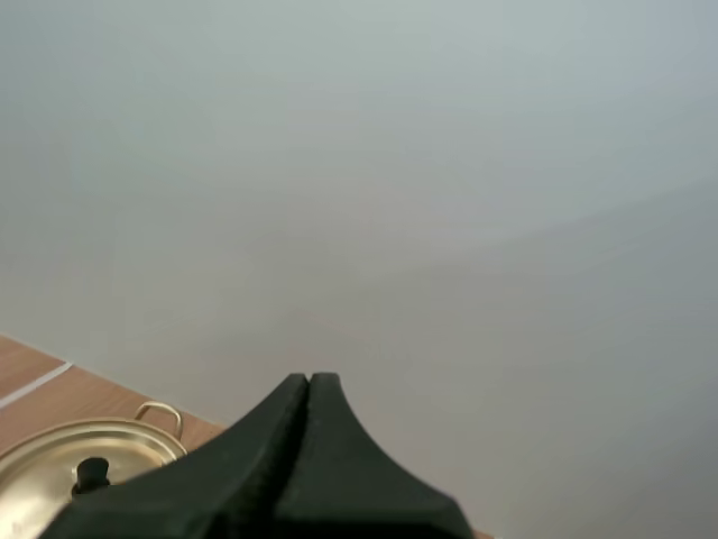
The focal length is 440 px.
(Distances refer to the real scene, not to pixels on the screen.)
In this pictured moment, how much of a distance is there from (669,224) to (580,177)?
0.090 metres

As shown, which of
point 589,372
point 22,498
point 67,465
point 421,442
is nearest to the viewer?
point 22,498

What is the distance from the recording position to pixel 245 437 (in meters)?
0.076

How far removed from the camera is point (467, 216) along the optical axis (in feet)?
1.397

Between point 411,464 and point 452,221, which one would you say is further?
point 411,464

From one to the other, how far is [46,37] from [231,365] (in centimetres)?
41.7

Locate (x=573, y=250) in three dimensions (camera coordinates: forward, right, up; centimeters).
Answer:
(41.4, 20.3, 2.2)

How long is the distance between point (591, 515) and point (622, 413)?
0.139m

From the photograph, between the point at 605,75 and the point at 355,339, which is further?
the point at 355,339

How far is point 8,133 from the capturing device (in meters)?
0.516

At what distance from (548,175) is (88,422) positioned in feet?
1.629

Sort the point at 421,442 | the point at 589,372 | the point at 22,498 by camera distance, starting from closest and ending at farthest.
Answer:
the point at 22,498 → the point at 589,372 → the point at 421,442

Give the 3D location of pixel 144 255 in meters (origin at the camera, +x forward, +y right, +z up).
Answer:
(0.527, -0.265, 0.023)

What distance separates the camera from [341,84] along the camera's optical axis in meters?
0.412

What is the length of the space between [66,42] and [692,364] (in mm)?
724

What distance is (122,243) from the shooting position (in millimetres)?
529

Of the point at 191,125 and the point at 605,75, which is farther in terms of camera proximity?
the point at 191,125

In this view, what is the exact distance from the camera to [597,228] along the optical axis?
40.3 cm

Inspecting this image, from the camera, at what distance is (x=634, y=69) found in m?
0.359

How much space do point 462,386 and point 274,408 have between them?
426mm

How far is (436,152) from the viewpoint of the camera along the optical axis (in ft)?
1.355

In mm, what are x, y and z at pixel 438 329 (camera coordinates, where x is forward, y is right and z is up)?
(469, 82, -60)

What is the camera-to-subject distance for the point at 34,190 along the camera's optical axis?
0.537 metres
